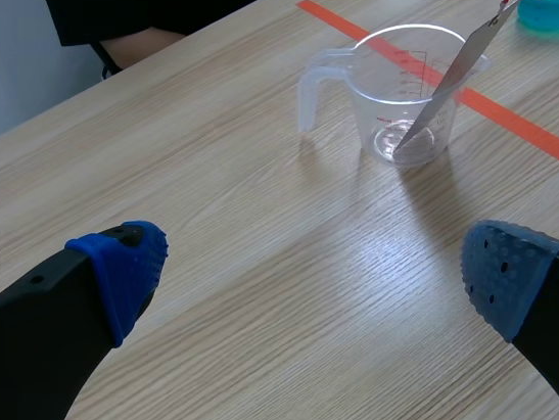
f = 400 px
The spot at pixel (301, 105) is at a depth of 14 in.
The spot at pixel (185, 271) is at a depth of 13 in.
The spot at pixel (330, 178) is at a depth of 14 in.
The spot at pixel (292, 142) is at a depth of 16 in.
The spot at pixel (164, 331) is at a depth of 12 in.
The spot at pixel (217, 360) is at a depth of 11 in.
